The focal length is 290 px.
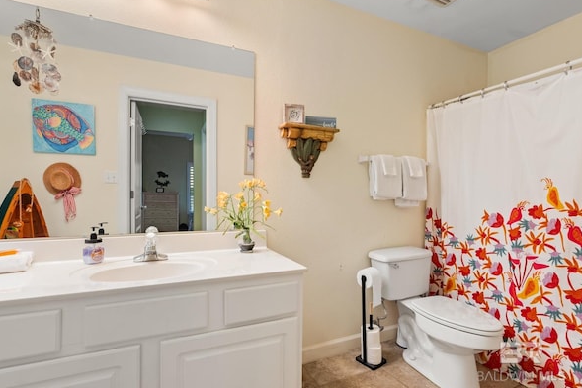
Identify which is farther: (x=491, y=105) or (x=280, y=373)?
(x=491, y=105)

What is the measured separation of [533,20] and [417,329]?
2.32 meters

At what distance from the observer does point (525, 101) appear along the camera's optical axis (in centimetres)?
174

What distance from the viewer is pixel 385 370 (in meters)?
1.81

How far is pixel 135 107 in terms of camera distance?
140 centimetres

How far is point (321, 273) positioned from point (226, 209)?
2.58ft

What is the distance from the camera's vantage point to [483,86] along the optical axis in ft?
8.55

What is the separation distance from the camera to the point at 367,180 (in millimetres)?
2063

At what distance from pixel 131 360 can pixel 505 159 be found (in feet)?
7.26

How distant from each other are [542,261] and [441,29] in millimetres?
1749

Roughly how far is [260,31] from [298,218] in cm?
115

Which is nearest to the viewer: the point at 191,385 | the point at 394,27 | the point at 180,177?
the point at 191,385

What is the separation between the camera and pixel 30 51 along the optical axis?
48.3 inches

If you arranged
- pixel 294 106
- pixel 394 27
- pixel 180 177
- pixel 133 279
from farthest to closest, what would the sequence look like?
pixel 394 27, pixel 294 106, pixel 180 177, pixel 133 279

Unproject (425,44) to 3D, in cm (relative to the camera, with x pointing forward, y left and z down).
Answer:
(229, -105, -117)

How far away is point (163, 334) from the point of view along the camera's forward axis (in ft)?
3.30

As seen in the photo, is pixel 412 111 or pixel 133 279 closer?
pixel 133 279

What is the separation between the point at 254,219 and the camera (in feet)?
5.45

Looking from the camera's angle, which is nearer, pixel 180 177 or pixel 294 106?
pixel 180 177

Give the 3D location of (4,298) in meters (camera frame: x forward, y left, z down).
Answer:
(0.81, 0.83, 0.30)

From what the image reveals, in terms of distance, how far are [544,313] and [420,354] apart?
732mm

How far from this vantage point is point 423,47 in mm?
2283

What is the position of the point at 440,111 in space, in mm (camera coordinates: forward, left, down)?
(2221, -1128, -628)
